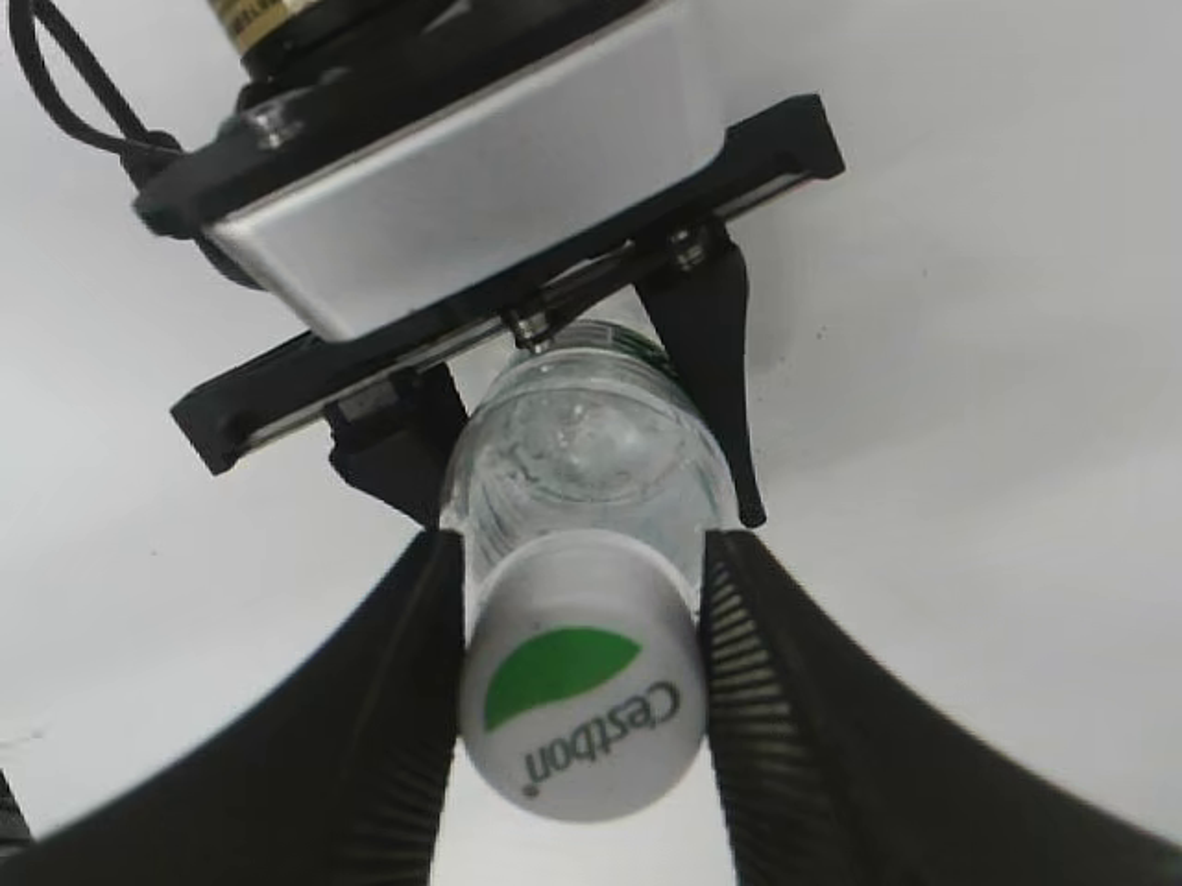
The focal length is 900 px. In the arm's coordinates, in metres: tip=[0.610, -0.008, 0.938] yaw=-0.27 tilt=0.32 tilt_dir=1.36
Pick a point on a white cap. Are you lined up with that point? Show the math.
White cap: pixel (577, 709)
Spot straight below the gripper: (587, 601)
Error right in the image ≈ -0.001 m
Error up in the image ≈ -0.003 m
Image right, in the arm's axes = (cos(yaw), sin(yaw)) = (cos(-0.27), sin(-0.27)) = (0.964, -0.267)
Image up, in the arm's axes = (-sin(yaw), cos(yaw)) = (0.267, 0.964)
Move = error right * image right + error up * image up = -0.001 * (0.964, -0.267) + (-0.003) * (0.267, 0.964) = (-0.002, -0.003) m
New position = tip + move = (0.610, -0.008) + (-0.002, -0.003) = (0.608, -0.011) m
Length of the move = sqrt((-0.002)^2 + (-0.003)^2) = 0.004 m
Lined up (within 0.02 m)? 0.004 < 0.02, so yes
